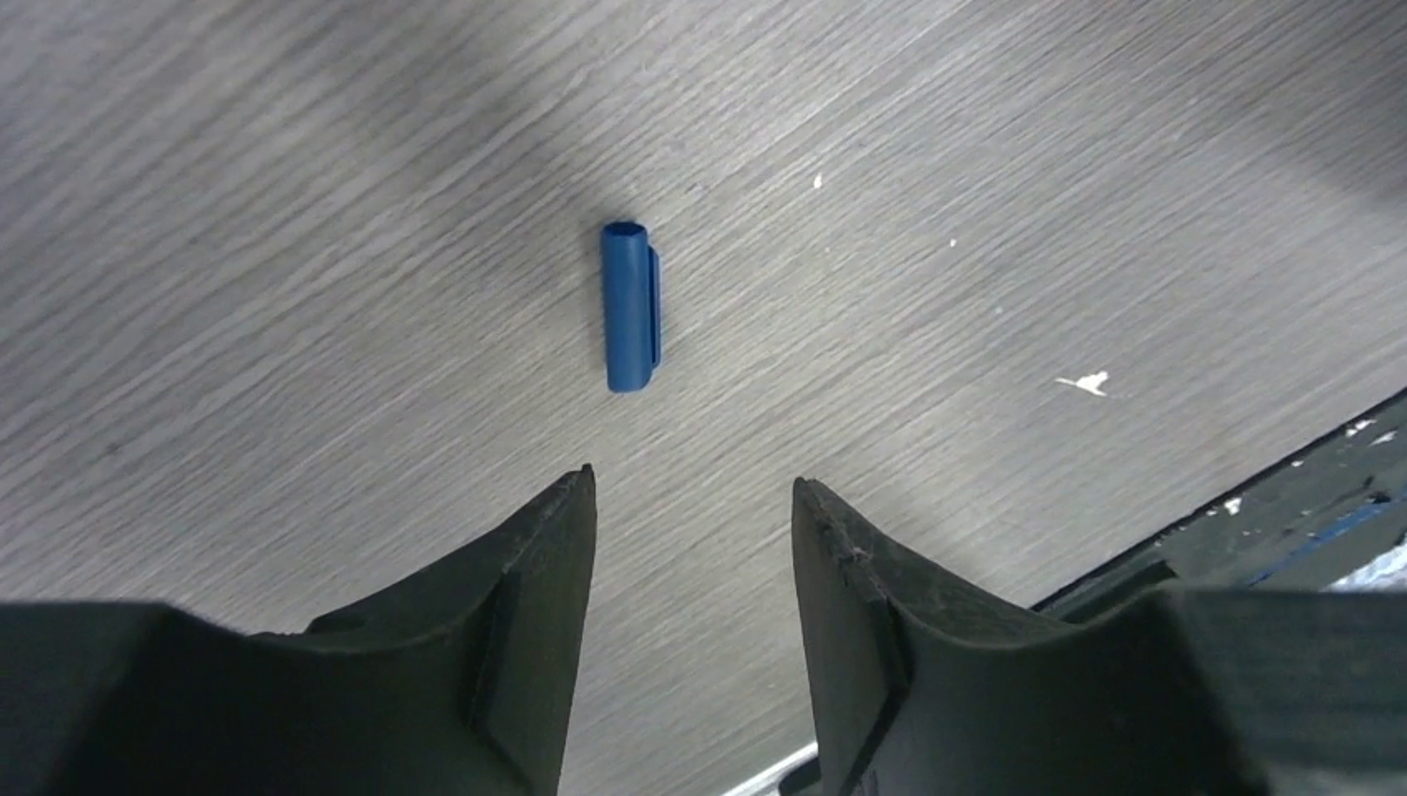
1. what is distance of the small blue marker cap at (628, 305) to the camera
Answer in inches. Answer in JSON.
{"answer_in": 6.9}
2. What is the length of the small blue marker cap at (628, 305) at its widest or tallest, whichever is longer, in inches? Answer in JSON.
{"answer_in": 1.7}
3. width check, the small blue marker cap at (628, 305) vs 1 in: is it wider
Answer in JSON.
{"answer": false}
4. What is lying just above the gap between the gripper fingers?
a blue pen cap
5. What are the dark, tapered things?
gripper fingers
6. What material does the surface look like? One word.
Wood
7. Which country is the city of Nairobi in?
Kenya
